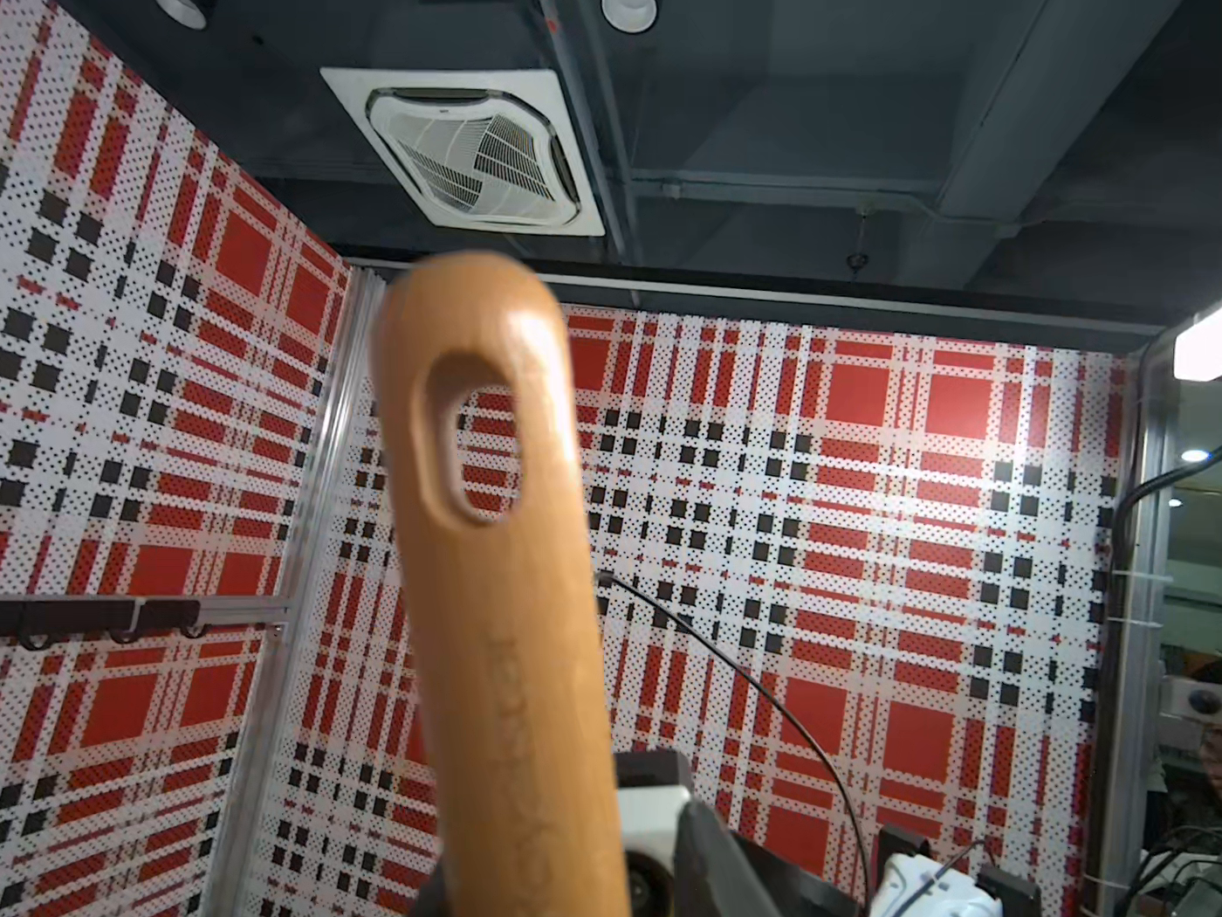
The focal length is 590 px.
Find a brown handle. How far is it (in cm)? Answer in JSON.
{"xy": [550, 757], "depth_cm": 6.2}
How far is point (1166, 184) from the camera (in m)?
2.369
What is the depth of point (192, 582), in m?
0.717
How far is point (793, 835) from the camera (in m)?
0.683
